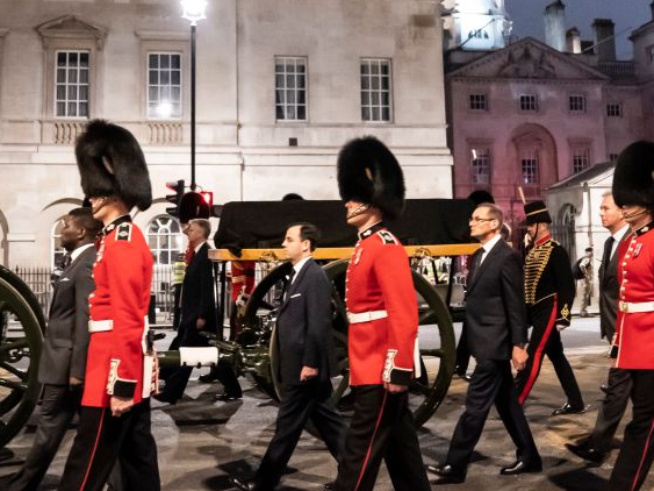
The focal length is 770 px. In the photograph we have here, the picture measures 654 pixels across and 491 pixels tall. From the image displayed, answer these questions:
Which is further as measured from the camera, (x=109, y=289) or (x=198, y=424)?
(x=198, y=424)

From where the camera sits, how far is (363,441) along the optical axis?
4.04m

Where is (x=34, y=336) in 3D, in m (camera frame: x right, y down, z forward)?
(-2.02, 0.63, 5.26)

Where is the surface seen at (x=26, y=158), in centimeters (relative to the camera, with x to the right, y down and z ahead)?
(-851, -244, 2132)

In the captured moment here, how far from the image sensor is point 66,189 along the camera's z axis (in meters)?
21.6

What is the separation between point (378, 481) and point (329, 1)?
20274 millimetres

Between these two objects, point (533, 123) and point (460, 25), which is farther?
point (460, 25)

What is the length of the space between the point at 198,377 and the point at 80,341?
20.3 ft

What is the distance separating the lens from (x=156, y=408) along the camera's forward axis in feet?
26.6

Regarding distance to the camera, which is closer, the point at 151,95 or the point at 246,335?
the point at 246,335

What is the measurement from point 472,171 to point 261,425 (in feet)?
113

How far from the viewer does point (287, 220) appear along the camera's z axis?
783cm

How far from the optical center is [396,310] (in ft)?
13.3

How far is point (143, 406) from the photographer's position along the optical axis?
12.2ft

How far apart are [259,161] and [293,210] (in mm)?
15020

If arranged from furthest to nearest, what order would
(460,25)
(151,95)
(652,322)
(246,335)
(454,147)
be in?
(460,25) > (454,147) > (151,95) > (246,335) > (652,322)

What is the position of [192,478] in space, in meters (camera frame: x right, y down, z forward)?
(-0.95, 1.63, 5.47)

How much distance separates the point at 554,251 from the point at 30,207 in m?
17.5

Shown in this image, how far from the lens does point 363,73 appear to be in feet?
78.2

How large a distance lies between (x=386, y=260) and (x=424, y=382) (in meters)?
2.78

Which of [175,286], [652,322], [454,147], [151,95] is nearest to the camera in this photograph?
[652,322]

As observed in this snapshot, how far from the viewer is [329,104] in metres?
23.3

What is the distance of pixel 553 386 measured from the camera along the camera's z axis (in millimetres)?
9264
